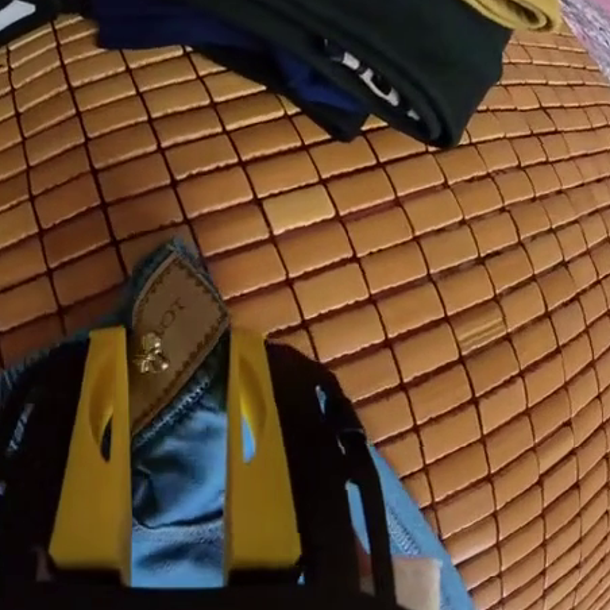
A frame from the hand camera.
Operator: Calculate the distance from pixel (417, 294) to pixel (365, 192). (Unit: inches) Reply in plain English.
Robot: The distance of pixel (417, 294) from pixel (365, 192) is about 2.3 inches.
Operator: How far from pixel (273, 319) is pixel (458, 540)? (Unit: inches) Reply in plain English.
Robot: A string stretched from pixel (458, 540) to pixel (273, 319) would measure 5.9 inches.
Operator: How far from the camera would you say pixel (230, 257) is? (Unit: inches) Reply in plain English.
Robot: Judging by eye, pixel (230, 257) is 6.8 inches from the camera.
